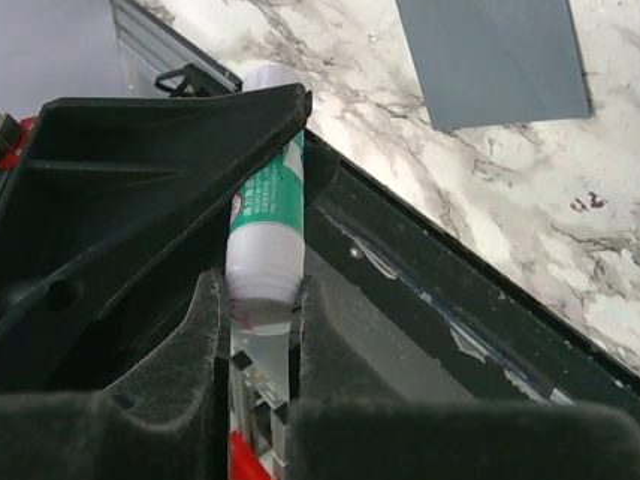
**distance camera the spot at pixel (352, 213)
Answer in a sentence.**
Relative to the camera, the spot at pixel (352, 213) sits at a depth of 0.519 meters.

**What is the distance between the camera and the spot at pixel (308, 60)? Answer in a sentence.**
The depth of the spot at pixel (308, 60) is 0.466 meters.

**Could you check which is nearer to the camera, the spot at pixel (75, 214) or the spot at pixel (589, 202)? Answer in a sentence.**
Between the spot at pixel (75, 214) and the spot at pixel (589, 202), the one closer to the camera is the spot at pixel (75, 214).

**Estimate the camera's range to the spot at pixel (112, 259). Answer in a sentence.**
Looking through the camera, the spot at pixel (112, 259) is about 0.144 meters away.

**Please estimate how far the spot at pixel (112, 259) lies from the spot at pixel (75, 214). Answer in a sentence.**
The distance separating the spot at pixel (112, 259) and the spot at pixel (75, 214) is roughly 0.030 meters.

**Tell me if the spot at pixel (537, 211) is nearer to the camera than 0.15 meters.**
no

**Could you estimate how far the spot at pixel (280, 208) is from the camera? Answer in a sentence.**
The range from the camera to the spot at pixel (280, 208) is 0.147 meters.

